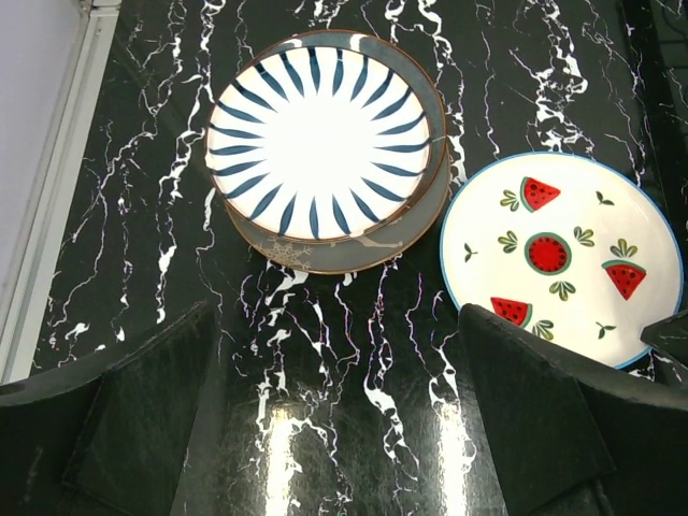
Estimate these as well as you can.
Q: Need depth of pixel x=278, y=415 from the camera.
A: 35cm
Q: How far away does pixel x=166, y=307 sit from the point where this was shot?
A: 39cm
Q: depth check: pixel x=581, y=296 vs pixel x=525, y=414, which is farther
A: Pixel x=581, y=296
Q: Depth estimate for pixel x=366, y=38, please.
A: 40cm
Q: Under 19cm from the camera, pixel x=6, y=318? True or false?
A: False
Q: If I'm looking through this camera, how far away is pixel x=670, y=104?
A: 43cm
